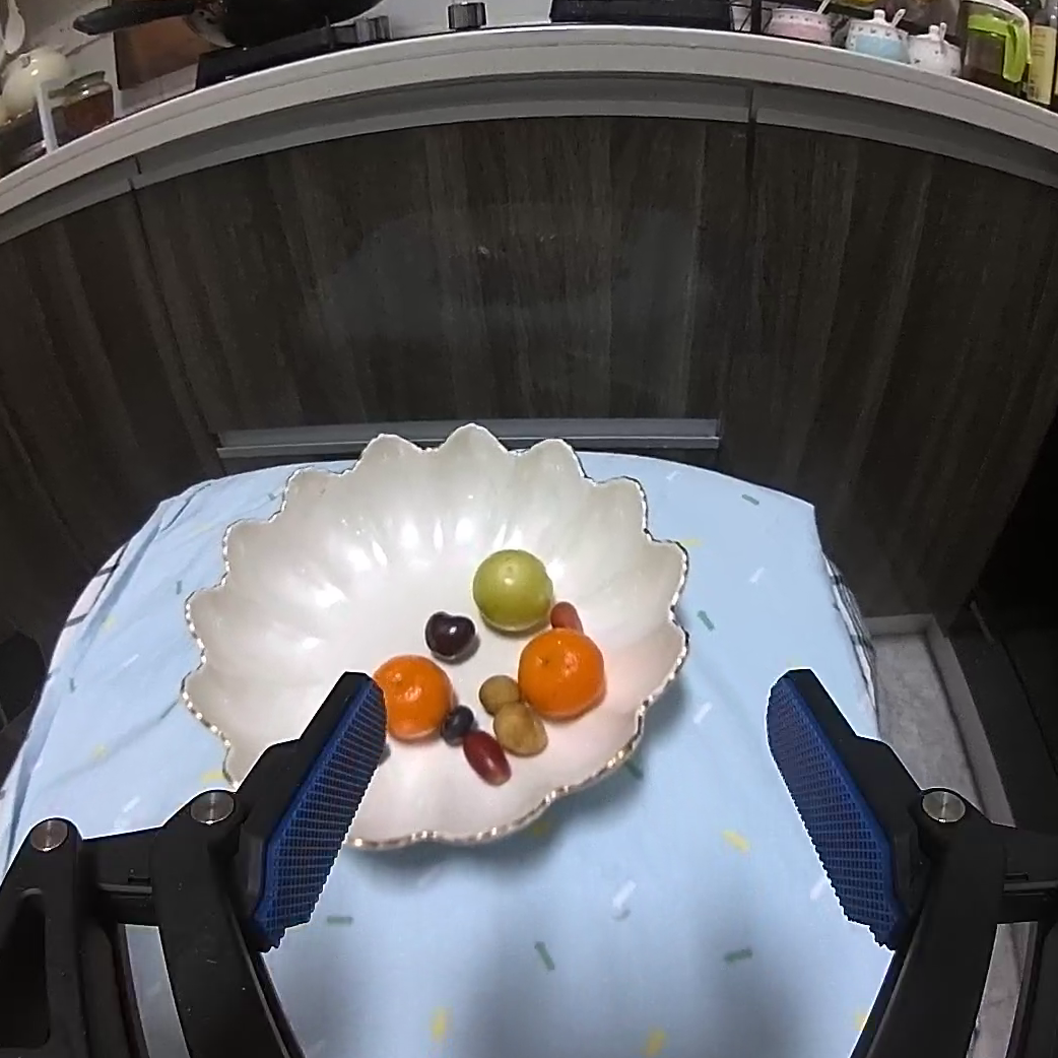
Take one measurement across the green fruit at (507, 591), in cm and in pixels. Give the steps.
True size ~ 4.6 cm
Endpoints: (475, 604), (548, 577)
Size in pixels = sqrt((548 - 475)**2 + (604 - 577)**2) = 78 px
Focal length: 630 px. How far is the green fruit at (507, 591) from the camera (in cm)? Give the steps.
Depth = focal length * true size / size in pixels = 630 * 4.6 / 78 = 37.2 cm
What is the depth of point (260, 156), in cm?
44.8
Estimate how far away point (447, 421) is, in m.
0.65
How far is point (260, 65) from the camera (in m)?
0.54
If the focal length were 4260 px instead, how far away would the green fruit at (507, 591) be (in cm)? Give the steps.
Depth = focal length * true size / size in pixels = 4260 * 4.6 / 78 = 251.2 cm
